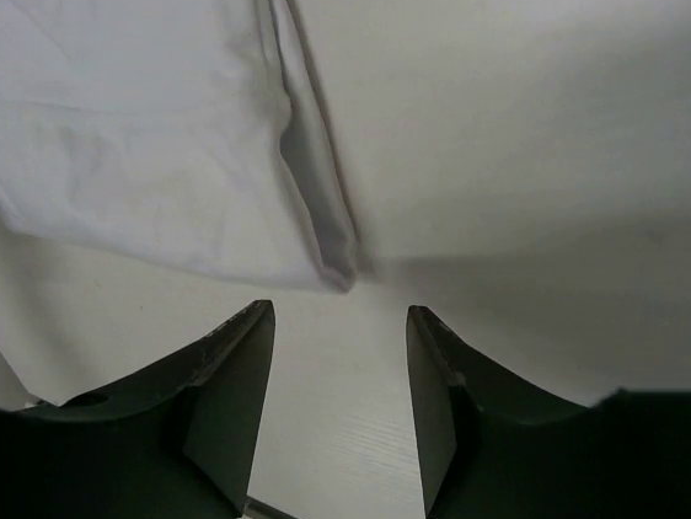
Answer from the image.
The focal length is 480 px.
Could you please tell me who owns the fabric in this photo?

Sorry, the photo can't tell me that.

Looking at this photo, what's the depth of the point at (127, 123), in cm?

around 24.2 cm

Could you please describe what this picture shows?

A folded piece of white fabric lies on a pale surface, with the two dark fingers of a gripper reaching in from the bottom of the view.

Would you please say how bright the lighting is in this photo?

It's rather dim, with soft shadows.

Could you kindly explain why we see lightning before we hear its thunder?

Light travels through air much faster than sound does.

